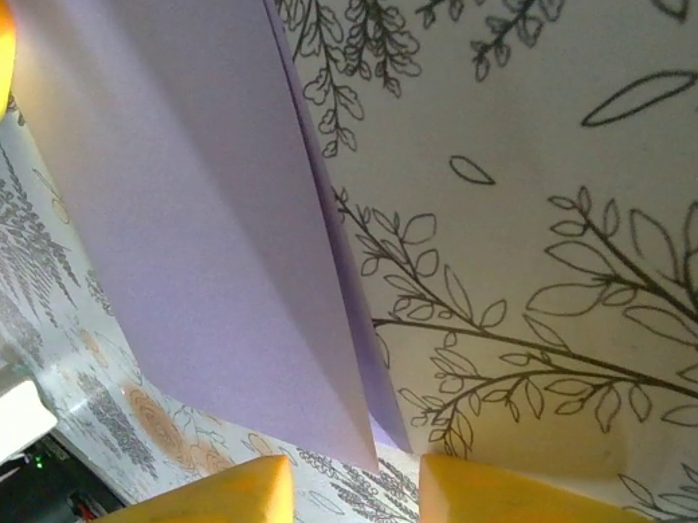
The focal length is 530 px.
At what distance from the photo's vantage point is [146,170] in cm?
10.5

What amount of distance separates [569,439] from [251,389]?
0.240 ft

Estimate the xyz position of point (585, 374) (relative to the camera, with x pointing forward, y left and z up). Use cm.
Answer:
(6.2, -2.8, -1.4)

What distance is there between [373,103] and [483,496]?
0.179 ft

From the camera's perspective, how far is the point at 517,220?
0.058 m

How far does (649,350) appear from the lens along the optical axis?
2.17 inches

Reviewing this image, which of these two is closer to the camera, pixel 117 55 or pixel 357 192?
pixel 357 192

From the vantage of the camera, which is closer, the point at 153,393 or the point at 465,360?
the point at 465,360

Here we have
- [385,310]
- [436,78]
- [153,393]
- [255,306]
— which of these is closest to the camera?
[436,78]

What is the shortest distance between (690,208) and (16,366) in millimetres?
389

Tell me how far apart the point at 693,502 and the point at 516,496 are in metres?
0.021

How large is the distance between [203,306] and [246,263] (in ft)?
0.082

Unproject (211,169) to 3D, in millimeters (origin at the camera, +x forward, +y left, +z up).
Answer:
(90, 24, 16)

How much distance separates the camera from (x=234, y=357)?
118 mm

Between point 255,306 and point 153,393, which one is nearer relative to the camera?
point 255,306

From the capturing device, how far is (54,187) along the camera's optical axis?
0.144 m

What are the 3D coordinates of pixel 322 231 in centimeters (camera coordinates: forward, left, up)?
(7.9, 0.4, 0.5)

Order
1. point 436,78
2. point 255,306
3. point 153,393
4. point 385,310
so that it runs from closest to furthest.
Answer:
point 436,78 < point 385,310 < point 255,306 < point 153,393

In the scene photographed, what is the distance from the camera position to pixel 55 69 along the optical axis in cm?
10.9

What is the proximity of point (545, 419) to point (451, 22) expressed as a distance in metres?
0.051

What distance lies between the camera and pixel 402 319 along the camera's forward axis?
0.078m

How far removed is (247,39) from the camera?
71 mm

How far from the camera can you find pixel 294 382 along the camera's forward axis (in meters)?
0.106
